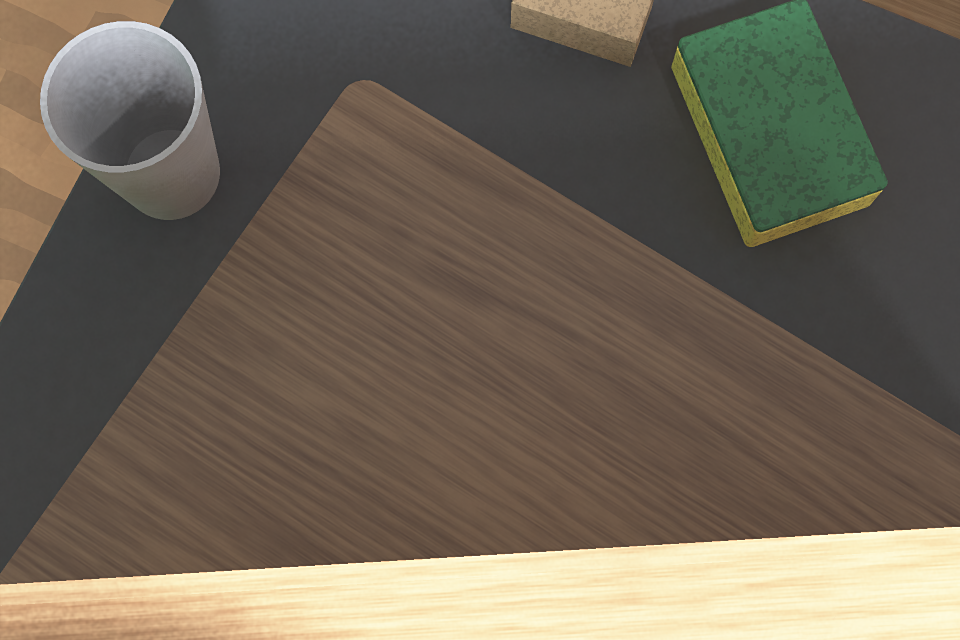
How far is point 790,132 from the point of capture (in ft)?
2.283

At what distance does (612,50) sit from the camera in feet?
2.385

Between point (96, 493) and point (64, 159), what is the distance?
98.7cm

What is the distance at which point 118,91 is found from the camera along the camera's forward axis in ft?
2.233

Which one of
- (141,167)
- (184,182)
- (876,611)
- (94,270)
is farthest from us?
(94,270)

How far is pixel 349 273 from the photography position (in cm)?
71.3

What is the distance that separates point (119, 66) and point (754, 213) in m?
0.309

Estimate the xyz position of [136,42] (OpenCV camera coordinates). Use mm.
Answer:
(-156, -126, 646)

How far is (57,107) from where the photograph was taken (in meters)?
0.638

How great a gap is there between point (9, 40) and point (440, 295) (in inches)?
43.36

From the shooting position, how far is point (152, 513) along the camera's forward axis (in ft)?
2.248

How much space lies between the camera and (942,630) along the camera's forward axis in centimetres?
27.1

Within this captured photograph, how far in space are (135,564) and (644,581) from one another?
17.94 inches

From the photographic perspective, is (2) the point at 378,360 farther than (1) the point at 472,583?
Yes

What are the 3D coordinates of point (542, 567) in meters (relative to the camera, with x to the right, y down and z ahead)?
(0.012, 0.048, 0.275)

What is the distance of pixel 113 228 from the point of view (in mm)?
720

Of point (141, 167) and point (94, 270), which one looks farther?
point (94, 270)
